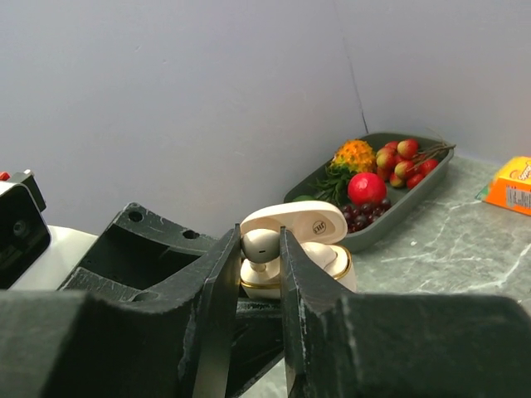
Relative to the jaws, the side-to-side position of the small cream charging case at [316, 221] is 2.6 cm right.
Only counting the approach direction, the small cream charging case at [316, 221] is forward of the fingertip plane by 0.8 cm.
